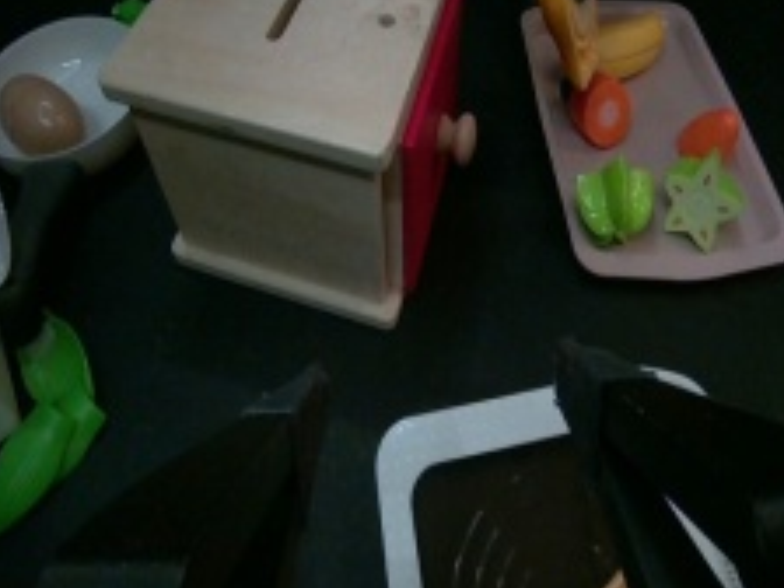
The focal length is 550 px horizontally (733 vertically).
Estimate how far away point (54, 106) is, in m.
0.376
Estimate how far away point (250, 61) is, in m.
0.277
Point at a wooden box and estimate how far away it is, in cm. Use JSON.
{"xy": [299, 85], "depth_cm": 26.9}
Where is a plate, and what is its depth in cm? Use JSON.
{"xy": [421, 558], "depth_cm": 27.9}
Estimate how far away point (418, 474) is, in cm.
29.6
